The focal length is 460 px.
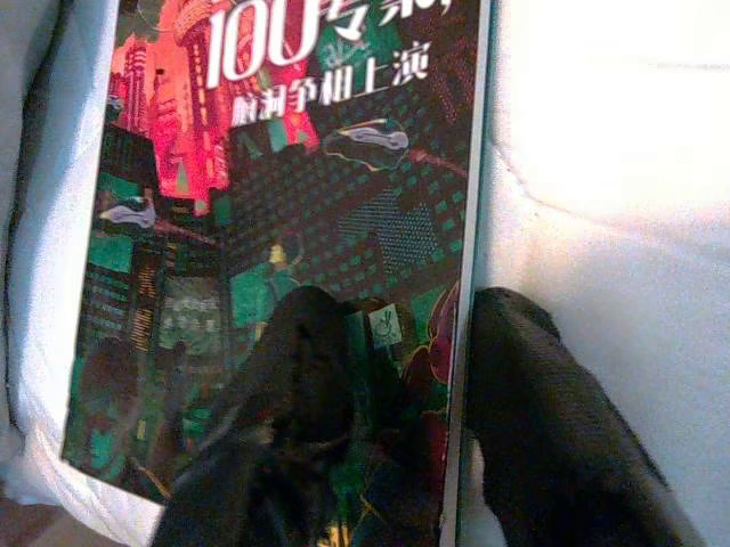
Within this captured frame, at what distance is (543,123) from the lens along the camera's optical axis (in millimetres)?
97

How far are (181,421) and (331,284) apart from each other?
6.5 cm

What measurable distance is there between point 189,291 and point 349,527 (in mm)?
80

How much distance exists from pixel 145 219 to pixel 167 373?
0.052m

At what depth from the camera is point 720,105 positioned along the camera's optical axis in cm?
8.2

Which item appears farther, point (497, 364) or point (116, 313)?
point (116, 313)

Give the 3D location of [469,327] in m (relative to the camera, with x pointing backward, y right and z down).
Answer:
(-0.094, 0.021, 0.011)

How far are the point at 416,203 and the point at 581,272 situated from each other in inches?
1.41

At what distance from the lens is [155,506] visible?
0.512 ft

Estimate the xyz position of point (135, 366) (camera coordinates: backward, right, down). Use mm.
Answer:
(-148, -73, 30)

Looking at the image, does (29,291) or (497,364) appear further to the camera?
(29,291)

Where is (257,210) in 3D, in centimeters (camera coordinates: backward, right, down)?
(-12.8, -2.9, -1.7)

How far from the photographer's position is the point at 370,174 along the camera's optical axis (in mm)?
107

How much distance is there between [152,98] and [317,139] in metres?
0.078

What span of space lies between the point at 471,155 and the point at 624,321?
0.142ft

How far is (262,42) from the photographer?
13.1cm

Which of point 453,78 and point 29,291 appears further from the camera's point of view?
point 29,291

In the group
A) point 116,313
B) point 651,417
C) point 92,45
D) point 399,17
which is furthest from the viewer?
point 92,45

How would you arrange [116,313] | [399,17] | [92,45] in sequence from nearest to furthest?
[399,17] < [116,313] < [92,45]

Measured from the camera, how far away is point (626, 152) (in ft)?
0.292

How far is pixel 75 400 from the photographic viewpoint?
16.2 cm

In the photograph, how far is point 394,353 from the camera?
98mm

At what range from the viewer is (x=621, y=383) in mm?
84
